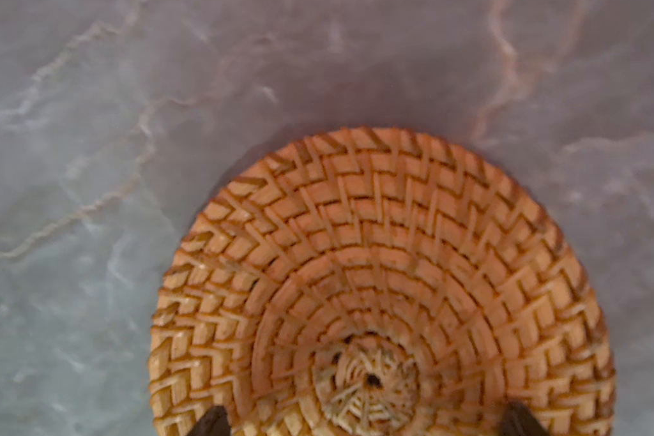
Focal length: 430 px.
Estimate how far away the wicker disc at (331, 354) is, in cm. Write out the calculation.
Actual size ≈ 10.6 cm
Endpoints: (151, 353), (610, 357)
Apparent size = √((610 - 151)² + (357 - 353)²) = 459 px
Distance = focal length · actual size / apparent size = 430 · 10.6 / 459 = 9.9 cm
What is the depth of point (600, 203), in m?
0.100
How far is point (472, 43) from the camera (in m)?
0.103
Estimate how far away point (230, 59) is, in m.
0.108
